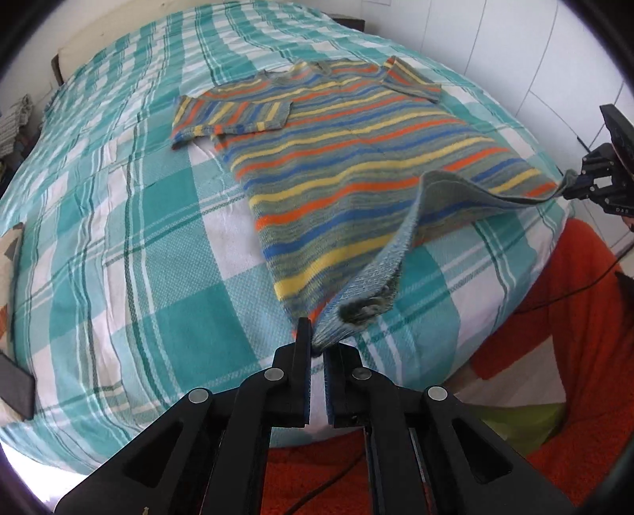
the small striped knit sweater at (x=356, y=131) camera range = 257mm.
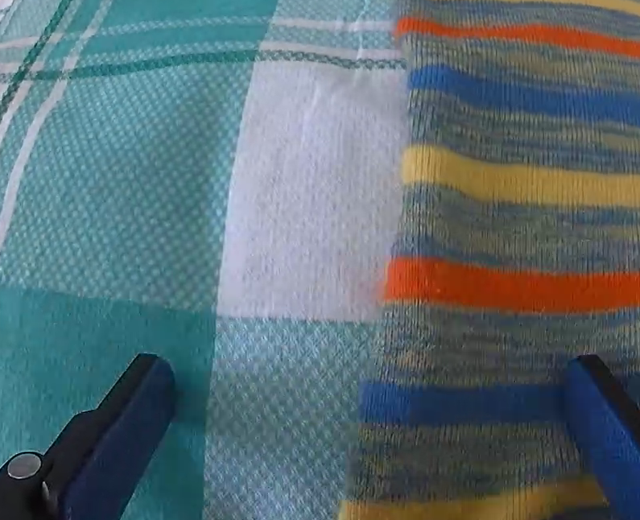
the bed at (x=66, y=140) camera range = 145mm.
